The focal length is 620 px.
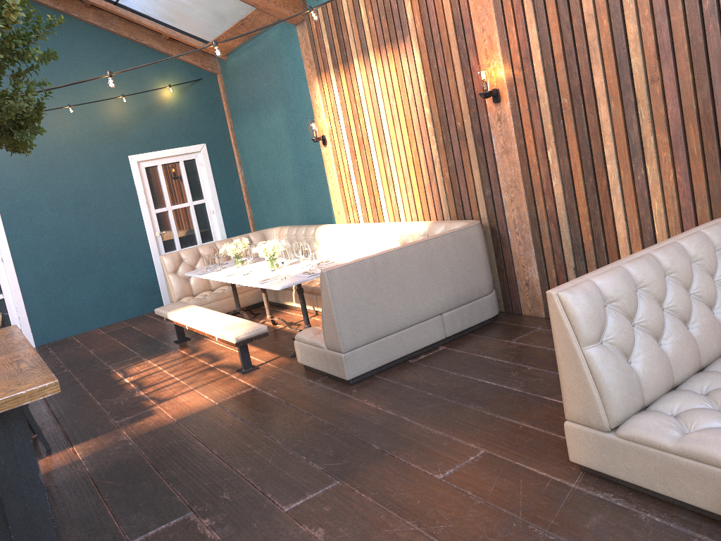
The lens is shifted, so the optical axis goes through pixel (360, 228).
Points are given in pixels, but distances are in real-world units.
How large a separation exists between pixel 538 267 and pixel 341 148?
2.86 meters

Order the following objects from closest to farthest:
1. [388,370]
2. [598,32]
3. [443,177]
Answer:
1. [598,32]
2. [388,370]
3. [443,177]

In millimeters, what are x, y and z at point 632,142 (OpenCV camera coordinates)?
(1799, -567, 4119)

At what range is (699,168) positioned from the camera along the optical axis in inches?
150

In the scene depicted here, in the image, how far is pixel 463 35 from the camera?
513 cm

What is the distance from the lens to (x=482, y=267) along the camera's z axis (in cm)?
516

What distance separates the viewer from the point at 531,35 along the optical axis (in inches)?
180

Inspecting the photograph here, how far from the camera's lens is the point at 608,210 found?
4386 millimetres

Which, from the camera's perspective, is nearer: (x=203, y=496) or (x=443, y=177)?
(x=203, y=496)

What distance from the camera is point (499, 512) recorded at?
2653 millimetres

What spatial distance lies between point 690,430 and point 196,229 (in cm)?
776

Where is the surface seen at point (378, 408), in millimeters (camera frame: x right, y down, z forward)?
(115, 1149, 3984)

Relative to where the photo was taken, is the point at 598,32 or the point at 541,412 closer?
the point at 541,412

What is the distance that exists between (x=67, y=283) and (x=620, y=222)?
6.94 metres

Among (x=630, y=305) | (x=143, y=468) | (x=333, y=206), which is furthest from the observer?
(x=333, y=206)

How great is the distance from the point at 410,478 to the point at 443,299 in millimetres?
2019

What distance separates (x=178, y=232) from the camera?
911 cm

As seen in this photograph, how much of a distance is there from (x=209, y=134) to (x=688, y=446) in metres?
8.13

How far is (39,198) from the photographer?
8064 millimetres

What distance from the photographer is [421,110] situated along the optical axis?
5766 mm

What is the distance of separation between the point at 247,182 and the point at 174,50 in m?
2.16

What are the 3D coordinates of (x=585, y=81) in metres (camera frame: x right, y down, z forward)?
(1.55, -1.02, 4.30)
